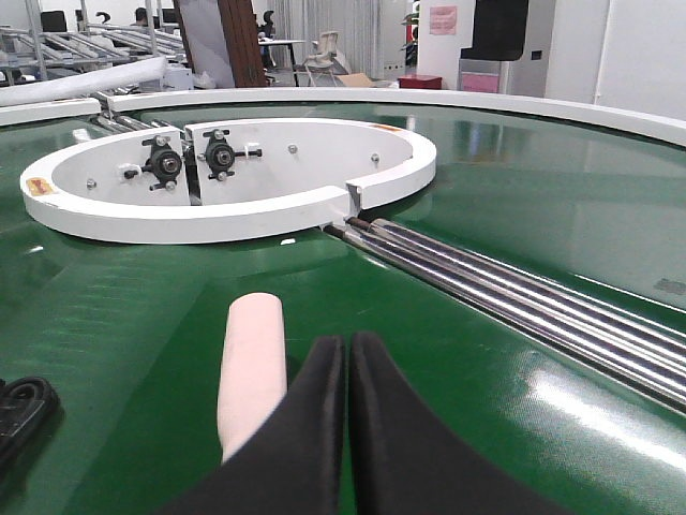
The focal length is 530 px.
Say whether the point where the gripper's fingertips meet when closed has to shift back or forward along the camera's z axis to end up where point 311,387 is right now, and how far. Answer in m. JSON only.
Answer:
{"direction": "back", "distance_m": 0.028}

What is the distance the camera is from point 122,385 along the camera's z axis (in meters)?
0.39

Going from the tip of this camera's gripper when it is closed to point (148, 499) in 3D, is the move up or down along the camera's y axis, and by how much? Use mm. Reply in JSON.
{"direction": "down", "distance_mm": 114}

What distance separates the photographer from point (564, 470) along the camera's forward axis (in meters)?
0.31

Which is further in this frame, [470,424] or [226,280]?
[226,280]

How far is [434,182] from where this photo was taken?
847 millimetres

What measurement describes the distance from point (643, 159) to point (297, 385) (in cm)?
100.9

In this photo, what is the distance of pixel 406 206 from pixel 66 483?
0.54m

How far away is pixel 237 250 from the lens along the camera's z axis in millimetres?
598

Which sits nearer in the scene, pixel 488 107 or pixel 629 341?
pixel 629 341

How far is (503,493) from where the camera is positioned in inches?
2.42

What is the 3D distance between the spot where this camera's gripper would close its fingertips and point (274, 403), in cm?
17.1

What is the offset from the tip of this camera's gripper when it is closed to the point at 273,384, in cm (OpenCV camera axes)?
(-3.9, 5.0, 17.3)

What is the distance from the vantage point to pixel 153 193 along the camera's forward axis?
3.381ft

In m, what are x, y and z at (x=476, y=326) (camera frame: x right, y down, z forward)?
(0.112, 0.074, 0.448)

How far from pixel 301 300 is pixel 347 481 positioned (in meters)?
0.21

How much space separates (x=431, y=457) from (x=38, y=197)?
0.71 meters

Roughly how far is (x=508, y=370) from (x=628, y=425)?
0.271 feet

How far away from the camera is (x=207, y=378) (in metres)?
0.39

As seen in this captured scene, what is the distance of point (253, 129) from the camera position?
112.5 centimetres

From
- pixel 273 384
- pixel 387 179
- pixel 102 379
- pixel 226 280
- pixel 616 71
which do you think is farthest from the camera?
pixel 616 71

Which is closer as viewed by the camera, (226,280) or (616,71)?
(226,280)

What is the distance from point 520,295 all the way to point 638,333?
0.10m

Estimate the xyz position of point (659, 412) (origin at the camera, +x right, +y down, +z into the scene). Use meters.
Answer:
(0.206, 0.113, 0.348)

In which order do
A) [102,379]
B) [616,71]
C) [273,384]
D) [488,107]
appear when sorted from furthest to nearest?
1. [616,71]
2. [488,107]
3. [102,379]
4. [273,384]

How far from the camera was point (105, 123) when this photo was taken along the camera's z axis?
1.34 m

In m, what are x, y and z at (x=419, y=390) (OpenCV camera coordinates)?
(0.053, 0.107, 0.375)
